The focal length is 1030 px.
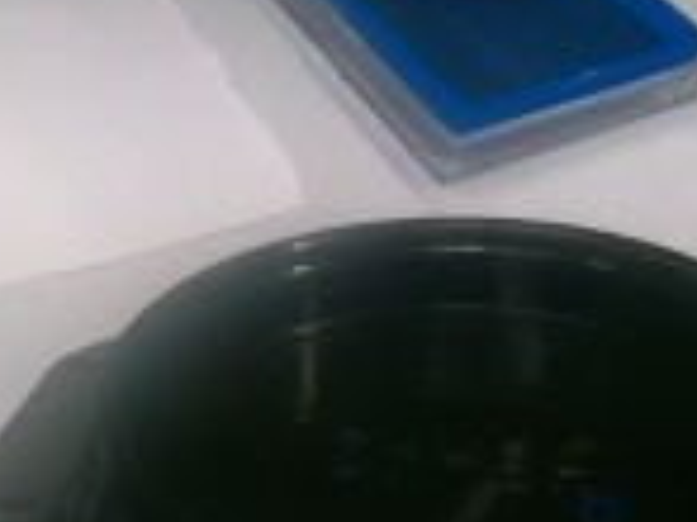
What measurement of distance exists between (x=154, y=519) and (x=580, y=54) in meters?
0.210

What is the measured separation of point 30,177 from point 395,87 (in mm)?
87

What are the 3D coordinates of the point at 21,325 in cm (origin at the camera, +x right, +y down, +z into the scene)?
(-6.4, 1.3, 20.1)

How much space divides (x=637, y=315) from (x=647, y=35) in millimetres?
166

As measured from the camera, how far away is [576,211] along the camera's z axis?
0.810 feet

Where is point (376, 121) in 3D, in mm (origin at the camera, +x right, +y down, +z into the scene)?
(7, -33, 258)

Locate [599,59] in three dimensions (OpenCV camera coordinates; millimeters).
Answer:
(63, -50, 266)

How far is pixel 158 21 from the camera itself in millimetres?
272

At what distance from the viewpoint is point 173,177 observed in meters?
0.234

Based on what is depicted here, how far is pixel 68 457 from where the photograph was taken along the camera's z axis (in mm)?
81

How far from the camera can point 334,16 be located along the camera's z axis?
10.42 inches

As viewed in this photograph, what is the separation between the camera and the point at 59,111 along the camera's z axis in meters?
0.244

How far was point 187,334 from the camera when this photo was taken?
12.1 cm

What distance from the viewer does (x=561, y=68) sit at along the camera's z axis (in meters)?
0.261

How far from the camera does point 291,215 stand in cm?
23.1
